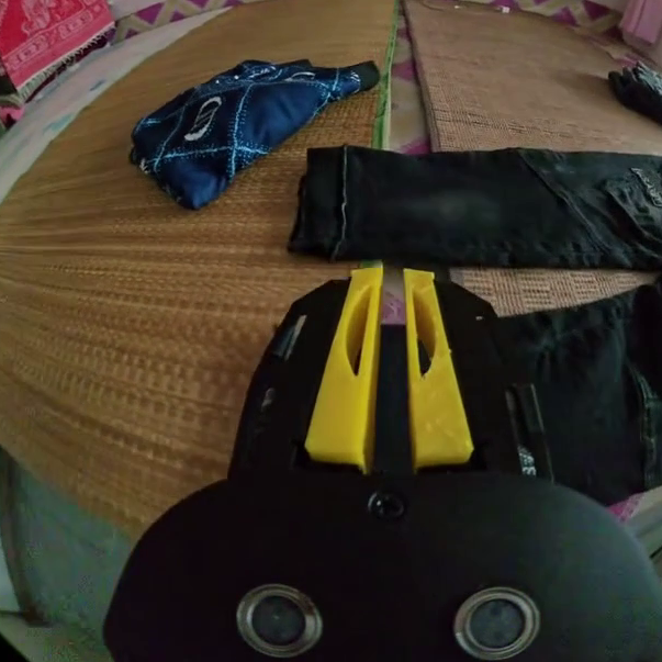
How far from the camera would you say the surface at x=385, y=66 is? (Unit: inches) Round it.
The camera sees the surface at x=385, y=66 at a depth of 22 in.
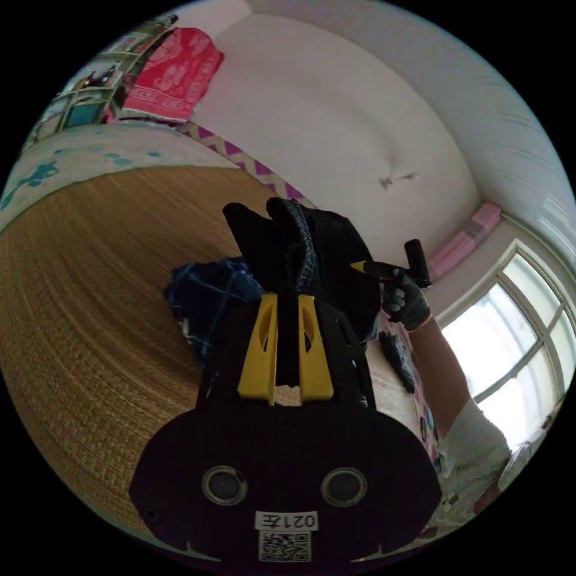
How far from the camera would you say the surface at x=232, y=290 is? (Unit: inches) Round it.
The camera sees the surface at x=232, y=290 at a depth of 16 in.
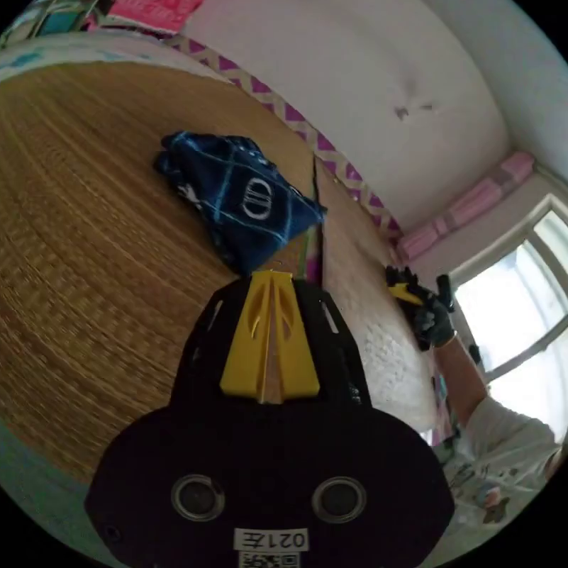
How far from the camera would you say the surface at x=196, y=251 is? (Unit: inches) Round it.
The camera sees the surface at x=196, y=251 at a depth of 12 in.
